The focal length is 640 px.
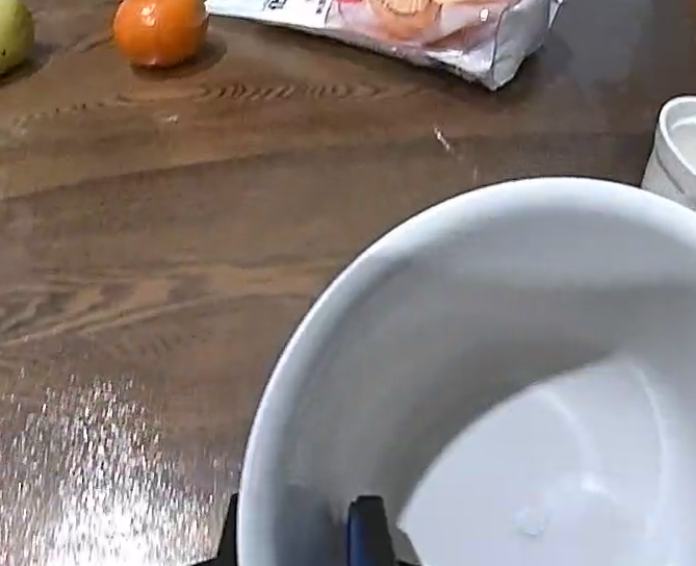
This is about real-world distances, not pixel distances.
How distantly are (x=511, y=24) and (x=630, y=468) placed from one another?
0.282 meters

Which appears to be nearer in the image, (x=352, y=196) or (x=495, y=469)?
(x=495, y=469)

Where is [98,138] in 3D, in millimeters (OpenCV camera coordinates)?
(-141, -85, 340)

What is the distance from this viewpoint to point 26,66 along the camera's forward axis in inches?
15.85

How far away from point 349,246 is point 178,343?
8.8 cm

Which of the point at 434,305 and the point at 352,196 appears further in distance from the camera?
the point at 352,196

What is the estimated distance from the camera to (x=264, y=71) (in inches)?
15.03

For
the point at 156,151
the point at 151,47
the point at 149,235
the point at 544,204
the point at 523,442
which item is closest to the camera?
the point at 544,204

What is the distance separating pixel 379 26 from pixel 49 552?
12.79 inches

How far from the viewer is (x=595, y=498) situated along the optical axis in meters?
0.129

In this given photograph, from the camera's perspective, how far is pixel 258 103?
359mm

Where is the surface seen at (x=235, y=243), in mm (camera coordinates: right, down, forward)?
(-51, -18, 288)

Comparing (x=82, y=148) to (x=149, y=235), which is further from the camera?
(x=82, y=148)

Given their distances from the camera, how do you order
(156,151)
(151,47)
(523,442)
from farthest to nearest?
(151,47) → (156,151) → (523,442)

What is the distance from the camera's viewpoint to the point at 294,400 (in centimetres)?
9.7

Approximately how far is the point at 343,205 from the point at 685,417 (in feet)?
0.673

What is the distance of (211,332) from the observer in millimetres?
256

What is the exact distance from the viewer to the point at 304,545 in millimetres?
100

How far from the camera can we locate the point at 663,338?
126mm

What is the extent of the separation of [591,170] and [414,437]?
0.254m

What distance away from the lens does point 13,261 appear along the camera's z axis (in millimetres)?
282

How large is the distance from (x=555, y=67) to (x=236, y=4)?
0.724 feet

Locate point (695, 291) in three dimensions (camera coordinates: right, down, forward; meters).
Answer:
(0.069, 0.000, 0.114)
